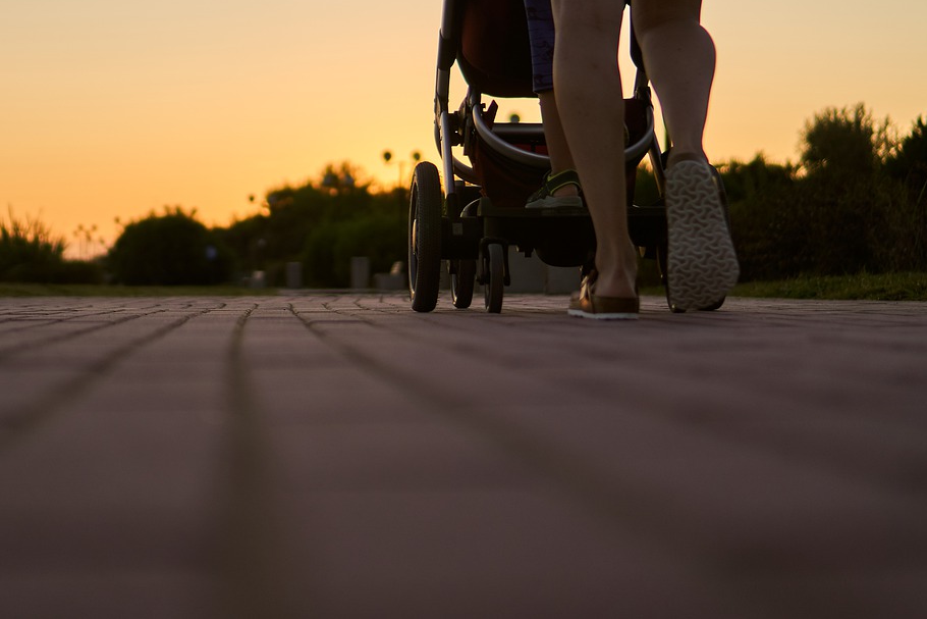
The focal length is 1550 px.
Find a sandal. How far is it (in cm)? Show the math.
Location: (698, 237)
Opposite edges: (692, 155), (703, 308)
Span in the image = √((703 - 692)² + (308 - 155)²) = 153 px
Real span ≈ 24.0 cm
Depth = focal length × real span / span in the image = 1550 × 24.0 / 153 = 243.1 cm
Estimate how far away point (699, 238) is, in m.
2.42
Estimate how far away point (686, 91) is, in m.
2.65
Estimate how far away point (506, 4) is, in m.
3.43
